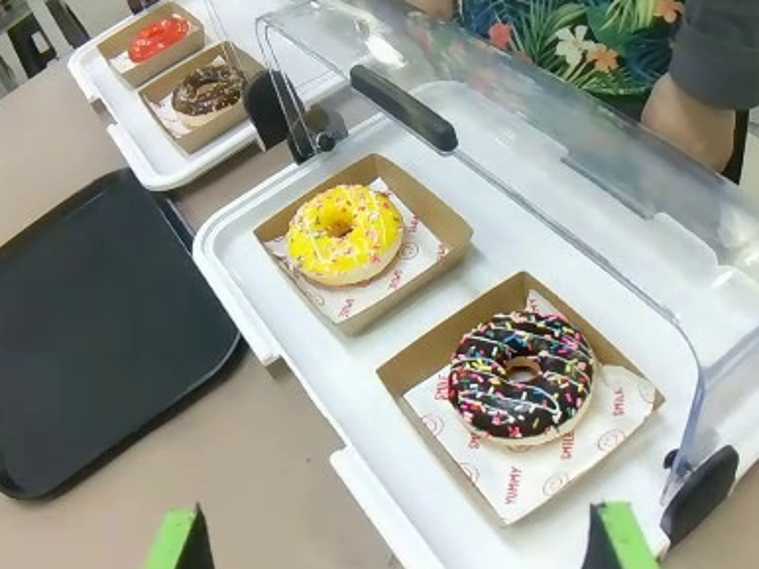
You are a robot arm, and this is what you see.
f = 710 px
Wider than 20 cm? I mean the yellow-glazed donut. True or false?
false
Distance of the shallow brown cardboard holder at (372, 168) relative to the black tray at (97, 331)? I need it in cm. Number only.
29.0
